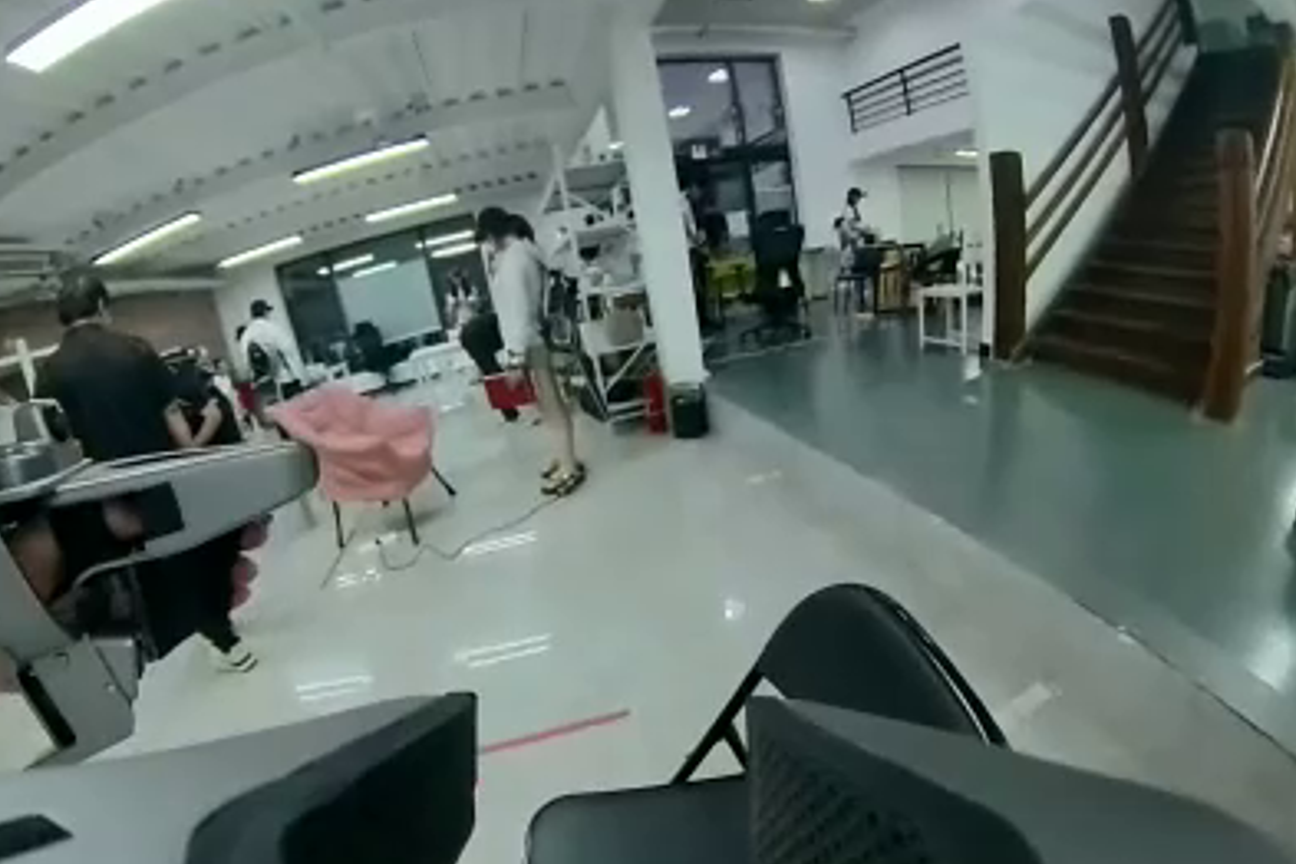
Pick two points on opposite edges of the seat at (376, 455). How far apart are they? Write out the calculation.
Physical size ≈ 71.7 cm
Opposite edges: (321, 486), (434, 425)
Size in the image = sqrt((434 - 321)^2 + (486 - 425)^2) = 128 px
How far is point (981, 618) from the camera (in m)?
1.242
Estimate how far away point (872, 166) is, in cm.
428.7
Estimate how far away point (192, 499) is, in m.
0.154
